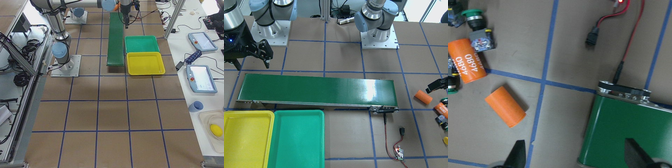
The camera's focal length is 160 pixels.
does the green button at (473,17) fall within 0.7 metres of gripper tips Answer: yes
